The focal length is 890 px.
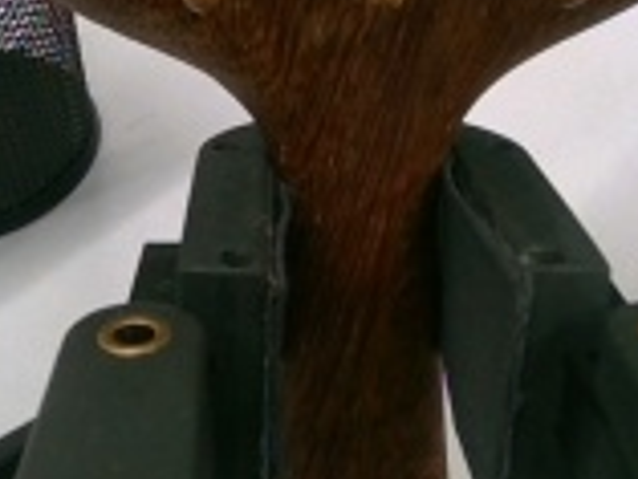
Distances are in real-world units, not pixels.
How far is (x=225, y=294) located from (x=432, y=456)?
34mm

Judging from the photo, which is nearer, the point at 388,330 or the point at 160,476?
the point at 160,476

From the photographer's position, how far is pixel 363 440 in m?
0.092

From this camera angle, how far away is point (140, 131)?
271mm

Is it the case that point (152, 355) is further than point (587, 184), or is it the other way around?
point (587, 184)

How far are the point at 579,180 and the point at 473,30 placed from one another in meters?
0.187

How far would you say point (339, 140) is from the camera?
0.086m

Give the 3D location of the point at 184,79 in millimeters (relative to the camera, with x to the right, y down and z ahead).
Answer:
(-45, -54, 288)

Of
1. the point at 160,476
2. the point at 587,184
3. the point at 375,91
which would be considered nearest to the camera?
the point at 160,476

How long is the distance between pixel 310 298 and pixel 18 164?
165mm

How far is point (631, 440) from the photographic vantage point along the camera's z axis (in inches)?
2.65

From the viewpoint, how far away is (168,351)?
6.9cm

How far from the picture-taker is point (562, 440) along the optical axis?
7.9cm

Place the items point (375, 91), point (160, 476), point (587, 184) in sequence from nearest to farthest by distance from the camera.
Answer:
point (160, 476)
point (375, 91)
point (587, 184)

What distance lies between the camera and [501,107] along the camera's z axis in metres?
0.281

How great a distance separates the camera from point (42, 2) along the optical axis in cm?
21.0

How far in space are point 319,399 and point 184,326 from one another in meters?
0.025

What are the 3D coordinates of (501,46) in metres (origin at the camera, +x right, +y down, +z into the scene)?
(0.018, -0.019, 0.086)

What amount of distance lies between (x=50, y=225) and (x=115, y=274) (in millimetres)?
27

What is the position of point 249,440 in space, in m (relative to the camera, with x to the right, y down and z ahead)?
(-0.006, 0.017, 0.078)

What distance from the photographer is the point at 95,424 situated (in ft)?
0.200
